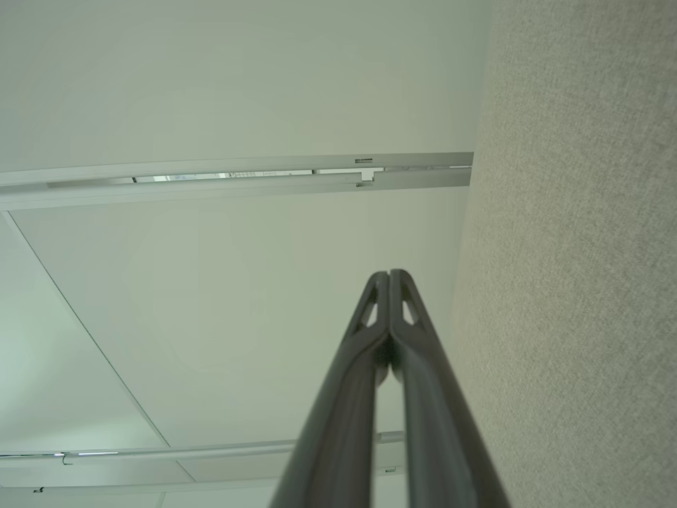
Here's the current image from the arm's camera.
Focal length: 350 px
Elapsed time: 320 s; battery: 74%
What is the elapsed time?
The elapsed time is 320 s.
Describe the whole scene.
The view looks sideways, with a grey gripper's two fingers held together in the lower middle. Pale, plain panels and light metal rails fill the left side, and a beige, fabric-like surface covers the right. No loose objects stand out on the beige surface.
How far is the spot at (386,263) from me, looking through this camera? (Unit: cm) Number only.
83.1
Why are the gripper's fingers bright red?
The gripper's fingers aren't red; they are dark grey.
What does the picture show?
A dark grey two-fingered gripper points toward pale panels with light metal rails, beside a beige textured surface.
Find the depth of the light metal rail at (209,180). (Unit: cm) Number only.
72.8
